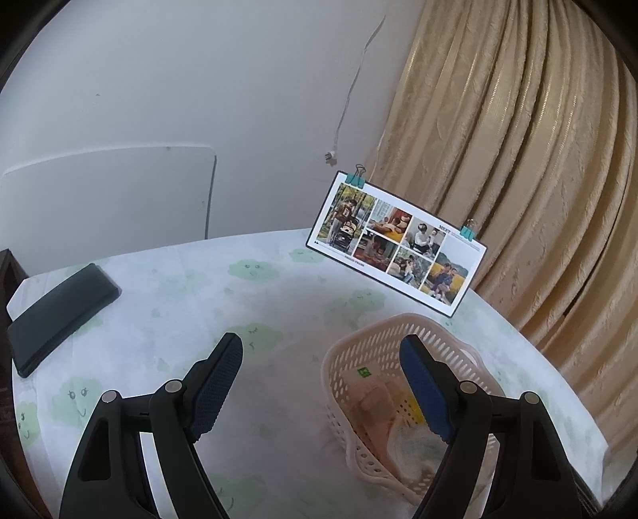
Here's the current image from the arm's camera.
The camera's distance to the point at (367, 401) comes out to 7.2 inches.
Relative to the camera, the point at (441, 141) sits at a depth of 31.5 inches.
The estimated depth of the point at (493, 304) from the camera is 31.0 inches.
The segment joining the point at (367, 401) and the point at (163, 315) has a length of 8.5 inches.
Going straight from the point at (163, 121) to the point at (441, 141) covers 38.9 inches.
Out of the point at (163, 121) and the point at (422, 201), closest to the camera is the point at (163, 121).
